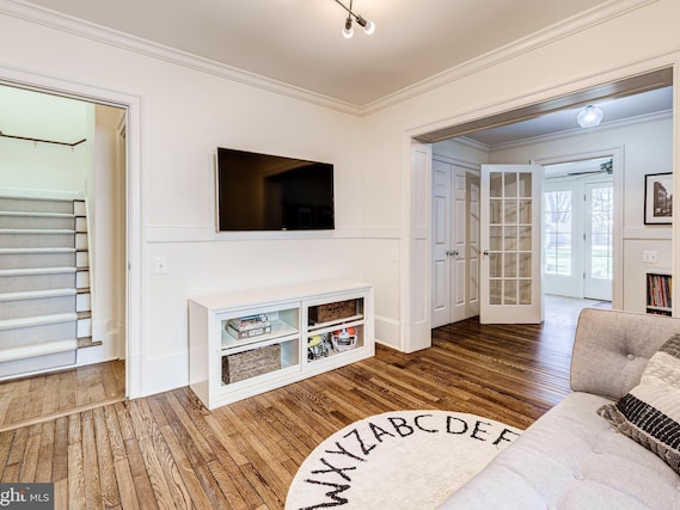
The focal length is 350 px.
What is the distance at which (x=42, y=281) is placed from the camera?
129 inches

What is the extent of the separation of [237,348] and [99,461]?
3.01ft

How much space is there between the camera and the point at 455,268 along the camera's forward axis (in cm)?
453

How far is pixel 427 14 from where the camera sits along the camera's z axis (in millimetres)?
2125

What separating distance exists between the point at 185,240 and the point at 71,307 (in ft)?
4.95

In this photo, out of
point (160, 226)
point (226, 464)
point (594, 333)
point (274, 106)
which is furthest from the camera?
point (274, 106)

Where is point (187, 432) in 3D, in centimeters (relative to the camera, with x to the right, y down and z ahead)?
(-89, 104, 210)

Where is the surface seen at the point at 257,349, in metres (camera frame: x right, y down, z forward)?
(-0.61, 0.70, 2.64)

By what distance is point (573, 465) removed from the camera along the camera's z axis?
1.05 m

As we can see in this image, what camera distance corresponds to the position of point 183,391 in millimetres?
2652

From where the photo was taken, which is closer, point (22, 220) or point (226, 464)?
point (226, 464)

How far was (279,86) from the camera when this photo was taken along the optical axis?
3124 mm

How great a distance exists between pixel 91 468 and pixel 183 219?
5.28 ft

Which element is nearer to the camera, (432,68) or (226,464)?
(226,464)

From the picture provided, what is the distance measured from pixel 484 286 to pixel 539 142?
204 centimetres

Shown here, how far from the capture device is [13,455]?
1909 millimetres

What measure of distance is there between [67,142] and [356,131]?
3.71 metres

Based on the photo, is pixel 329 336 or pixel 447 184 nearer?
pixel 329 336

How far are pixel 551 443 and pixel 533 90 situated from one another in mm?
2205

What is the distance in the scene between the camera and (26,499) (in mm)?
1588

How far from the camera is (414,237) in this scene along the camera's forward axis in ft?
11.1

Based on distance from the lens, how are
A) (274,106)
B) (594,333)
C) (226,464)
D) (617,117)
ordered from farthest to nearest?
(617,117) > (274,106) > (226,464) > (594,333)

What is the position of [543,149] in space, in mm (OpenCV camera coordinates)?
(2683, -1386, 4552)
